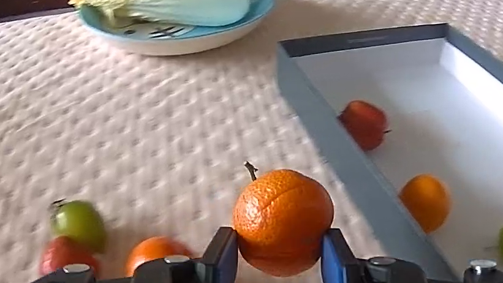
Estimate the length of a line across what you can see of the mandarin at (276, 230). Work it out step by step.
Real size ≈ 3.6 cm
Edge pixels: (262, 271), (298, 172)
Apparent size = √((298 - 262)² + (271 - 172)²) = 105 px
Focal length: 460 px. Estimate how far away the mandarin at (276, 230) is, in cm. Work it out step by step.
Depth = focal length × real size / apparent size = 460 × 3.6 / 105 = 15.8 cm
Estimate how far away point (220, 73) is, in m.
0.39
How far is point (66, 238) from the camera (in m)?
0.21
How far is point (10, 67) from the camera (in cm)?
38.9
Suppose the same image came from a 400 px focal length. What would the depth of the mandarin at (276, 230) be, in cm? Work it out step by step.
Depth = focal length × real size / apparent size = 400 × 3.6 / 105 = 13.7 cm
